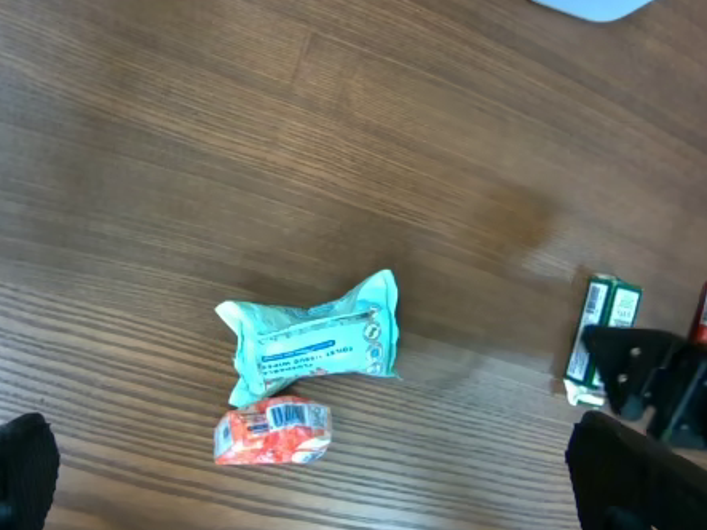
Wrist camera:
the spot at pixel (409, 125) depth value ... 15 in
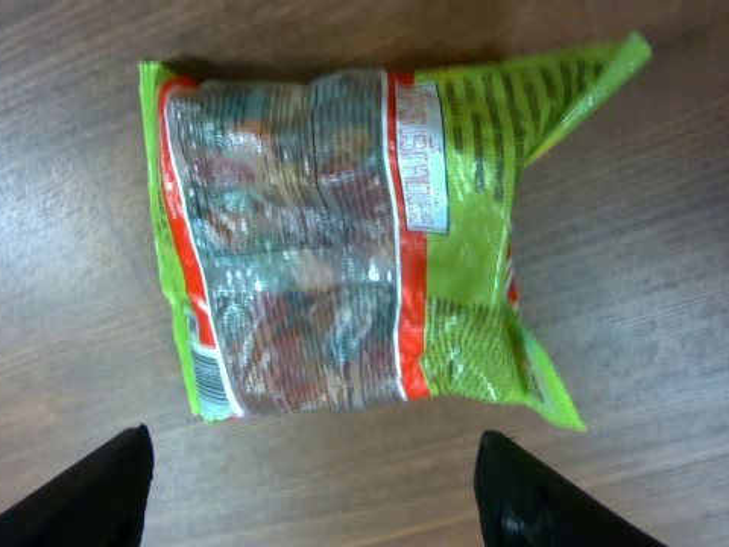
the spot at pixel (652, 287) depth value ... 8 in
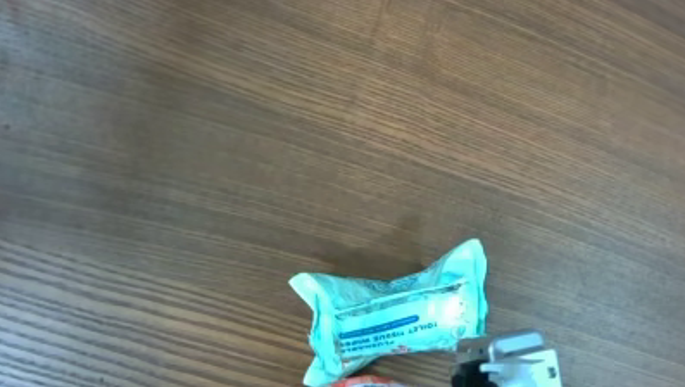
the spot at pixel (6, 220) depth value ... 13 in
